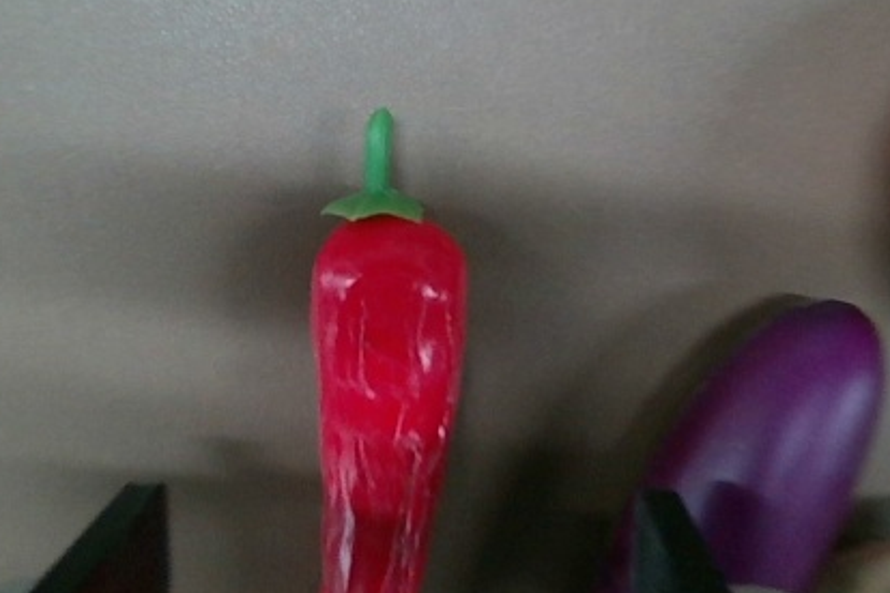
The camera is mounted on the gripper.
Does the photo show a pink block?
no
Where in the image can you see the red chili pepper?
<385, 379>
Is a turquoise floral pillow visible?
no
